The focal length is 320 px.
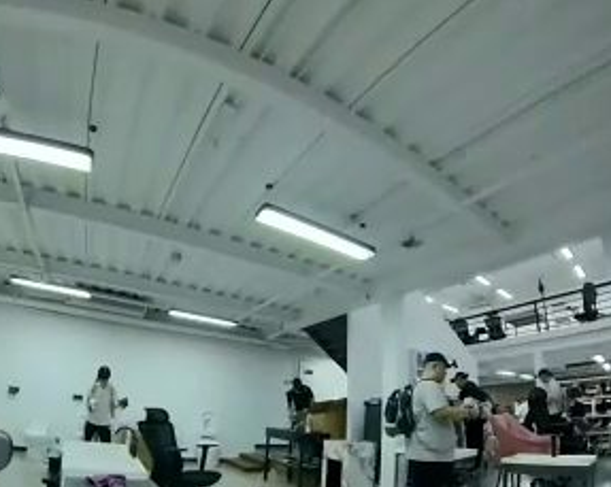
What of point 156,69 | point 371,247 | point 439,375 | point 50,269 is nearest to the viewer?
point 156,69

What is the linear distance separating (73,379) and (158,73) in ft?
14.34

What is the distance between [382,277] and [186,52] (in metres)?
3.39

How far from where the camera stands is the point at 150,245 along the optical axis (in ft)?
11.14

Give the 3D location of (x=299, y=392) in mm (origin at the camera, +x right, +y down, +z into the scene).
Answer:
(-57, 2149, 4318)

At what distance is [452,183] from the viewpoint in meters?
2.51

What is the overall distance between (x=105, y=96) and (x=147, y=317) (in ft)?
11.62

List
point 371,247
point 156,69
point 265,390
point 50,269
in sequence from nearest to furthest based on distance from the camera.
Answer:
point 156,69 < point 371,247 < point 50,269 < point 265,390

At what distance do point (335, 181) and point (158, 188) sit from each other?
1.45 m

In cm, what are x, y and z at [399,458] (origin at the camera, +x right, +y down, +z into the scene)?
(104.8, 214.9, 279.4)

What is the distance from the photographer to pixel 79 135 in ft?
6.52

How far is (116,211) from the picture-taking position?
275.8 cm

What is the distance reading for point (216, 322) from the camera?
15.260 ft

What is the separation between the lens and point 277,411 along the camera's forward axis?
15.841ft

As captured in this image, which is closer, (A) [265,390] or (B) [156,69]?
(B) [156,69]

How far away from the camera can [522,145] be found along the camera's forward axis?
2.13m

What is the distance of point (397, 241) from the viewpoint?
11.037ft

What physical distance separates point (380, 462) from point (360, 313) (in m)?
2.03

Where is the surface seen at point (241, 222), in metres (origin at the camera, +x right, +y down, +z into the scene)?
(-0.604, -0.214, 3.079)

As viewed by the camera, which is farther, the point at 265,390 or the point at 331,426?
the point at 265,390

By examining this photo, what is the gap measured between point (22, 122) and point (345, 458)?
13.761 ft

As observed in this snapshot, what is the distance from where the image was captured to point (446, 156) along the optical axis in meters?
2.30

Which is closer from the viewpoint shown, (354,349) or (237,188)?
(237,188)
